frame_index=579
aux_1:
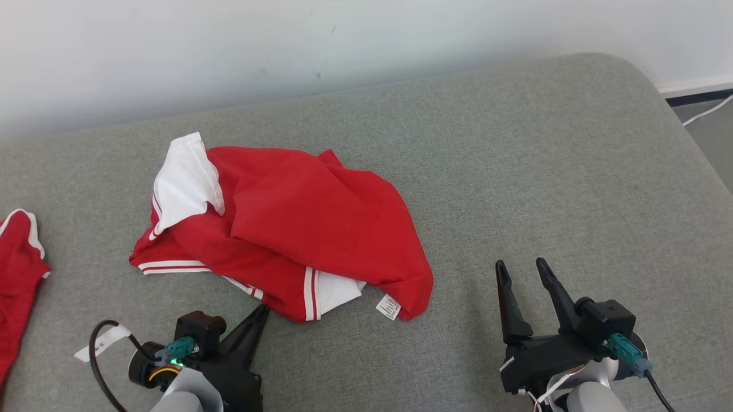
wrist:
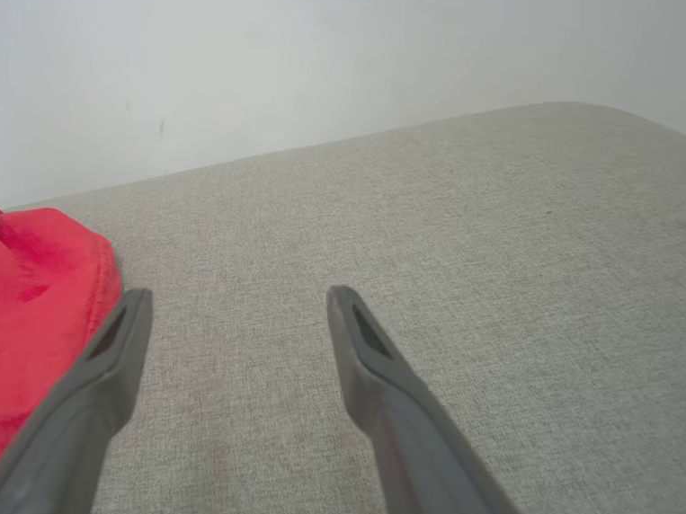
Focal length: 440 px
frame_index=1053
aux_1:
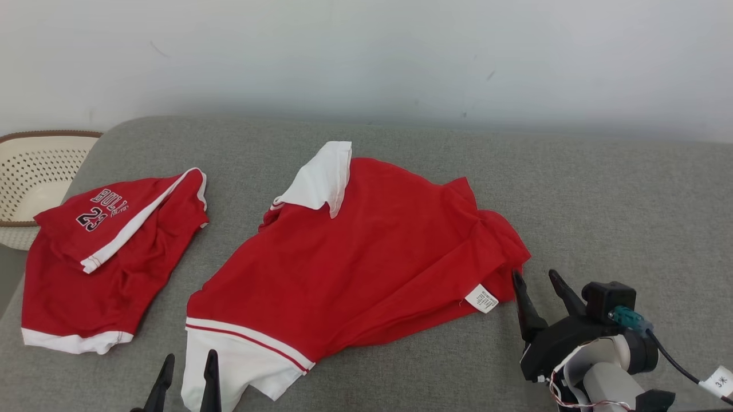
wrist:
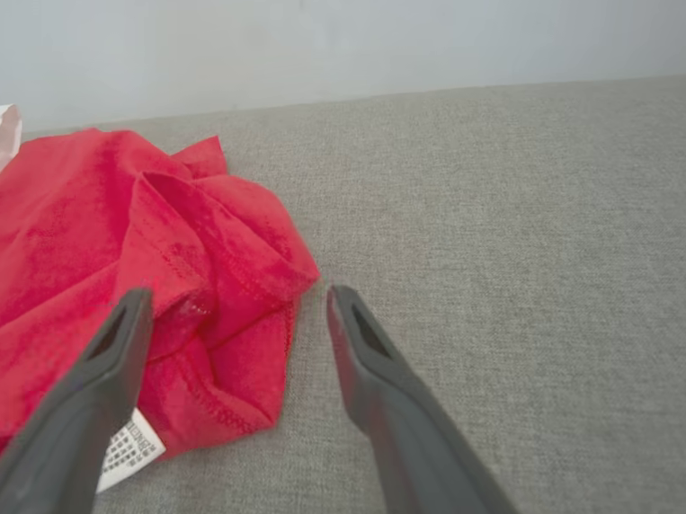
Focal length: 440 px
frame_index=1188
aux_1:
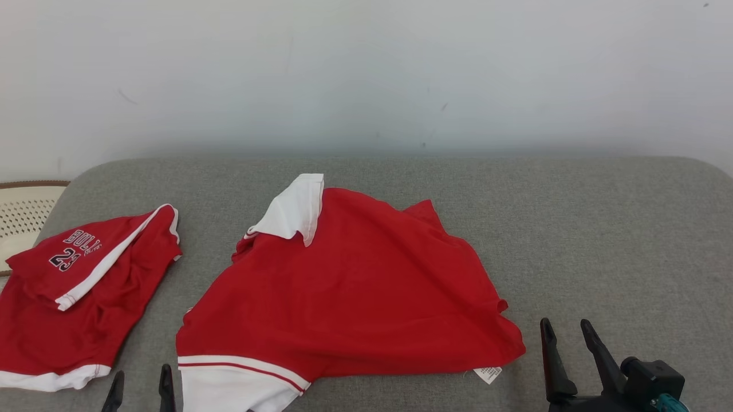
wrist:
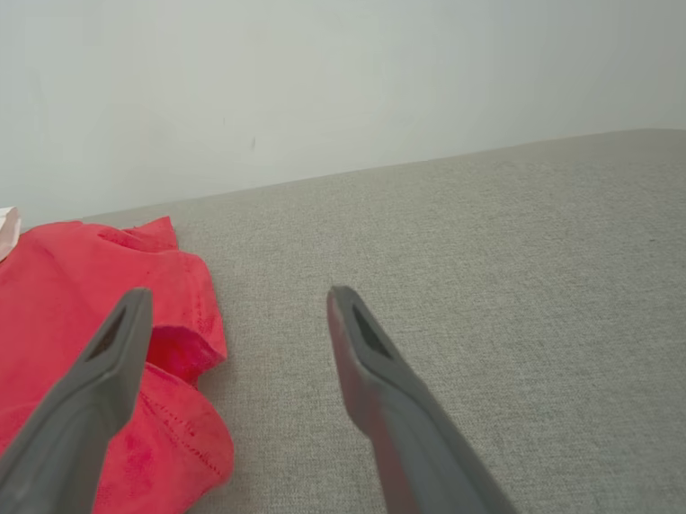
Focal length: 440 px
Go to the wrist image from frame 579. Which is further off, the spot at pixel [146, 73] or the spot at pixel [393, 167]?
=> the spot at pixel [146, 73]
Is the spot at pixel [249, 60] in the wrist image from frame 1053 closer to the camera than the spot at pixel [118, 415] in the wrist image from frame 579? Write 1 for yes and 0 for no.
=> 0
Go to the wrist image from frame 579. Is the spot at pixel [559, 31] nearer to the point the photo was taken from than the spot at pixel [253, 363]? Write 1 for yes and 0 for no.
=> 0
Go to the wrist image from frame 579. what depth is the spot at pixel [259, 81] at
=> ~50.0 cm
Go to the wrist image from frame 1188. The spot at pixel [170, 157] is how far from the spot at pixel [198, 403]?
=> ~47.9 cm
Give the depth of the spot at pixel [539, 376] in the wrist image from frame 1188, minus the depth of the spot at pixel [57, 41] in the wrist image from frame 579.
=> -20.7 cm
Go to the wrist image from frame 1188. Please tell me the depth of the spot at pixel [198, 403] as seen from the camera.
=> ~14.8 cm
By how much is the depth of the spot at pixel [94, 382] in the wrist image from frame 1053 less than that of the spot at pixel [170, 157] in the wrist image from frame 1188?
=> 48.3 cm
